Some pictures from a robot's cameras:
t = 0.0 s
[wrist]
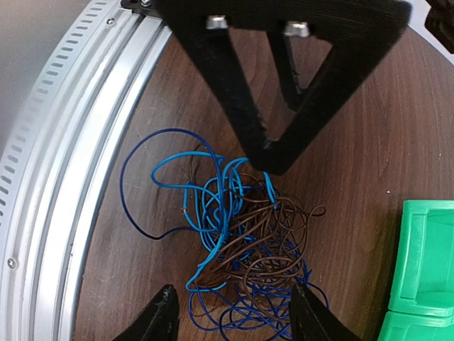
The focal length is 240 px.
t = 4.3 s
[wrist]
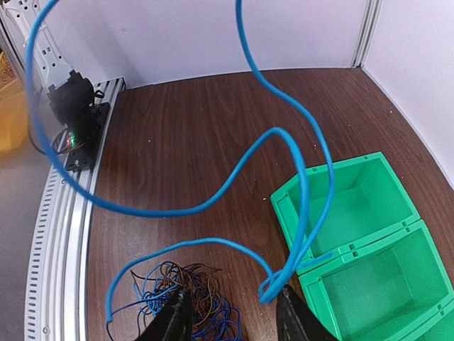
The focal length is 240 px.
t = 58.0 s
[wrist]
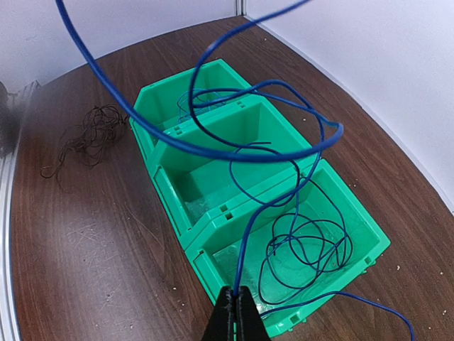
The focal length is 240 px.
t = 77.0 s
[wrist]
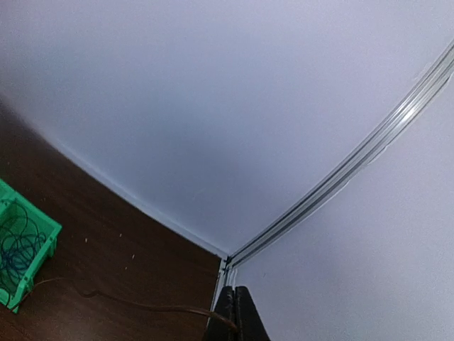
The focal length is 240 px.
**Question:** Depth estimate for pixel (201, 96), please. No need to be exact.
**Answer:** 458mm.

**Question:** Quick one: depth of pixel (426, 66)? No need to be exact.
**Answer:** 342mm.

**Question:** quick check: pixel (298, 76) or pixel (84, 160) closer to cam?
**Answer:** Pixel (298, 76).

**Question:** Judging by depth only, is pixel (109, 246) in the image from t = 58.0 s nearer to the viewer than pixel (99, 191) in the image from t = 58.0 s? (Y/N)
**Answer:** Y.

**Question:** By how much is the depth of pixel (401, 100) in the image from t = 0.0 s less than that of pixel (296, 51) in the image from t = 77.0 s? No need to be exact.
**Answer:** 112mm.

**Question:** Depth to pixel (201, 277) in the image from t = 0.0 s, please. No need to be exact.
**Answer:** 186mm.

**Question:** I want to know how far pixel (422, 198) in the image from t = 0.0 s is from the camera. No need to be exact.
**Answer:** 250mm.

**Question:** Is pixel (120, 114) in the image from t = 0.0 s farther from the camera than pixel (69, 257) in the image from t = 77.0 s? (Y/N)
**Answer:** N.

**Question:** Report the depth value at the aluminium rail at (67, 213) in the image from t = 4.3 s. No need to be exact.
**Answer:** 354mm.

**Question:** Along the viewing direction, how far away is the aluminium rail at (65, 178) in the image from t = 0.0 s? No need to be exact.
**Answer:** 183mm.

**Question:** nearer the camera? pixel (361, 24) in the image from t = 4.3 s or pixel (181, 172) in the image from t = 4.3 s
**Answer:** Pixel (181, 172) in the image from t = 4.3 s.

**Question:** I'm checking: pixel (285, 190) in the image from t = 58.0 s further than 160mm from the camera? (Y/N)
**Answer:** Y.

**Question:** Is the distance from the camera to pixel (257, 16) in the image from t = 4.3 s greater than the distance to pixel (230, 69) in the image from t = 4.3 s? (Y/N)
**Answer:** N.

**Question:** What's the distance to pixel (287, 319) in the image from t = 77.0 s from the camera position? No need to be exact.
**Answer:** 374mm.

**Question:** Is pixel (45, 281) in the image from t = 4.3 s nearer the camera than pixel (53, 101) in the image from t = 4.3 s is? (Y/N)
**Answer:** Y.

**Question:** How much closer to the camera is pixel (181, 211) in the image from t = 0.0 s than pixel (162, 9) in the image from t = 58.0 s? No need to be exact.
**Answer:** 407mm.

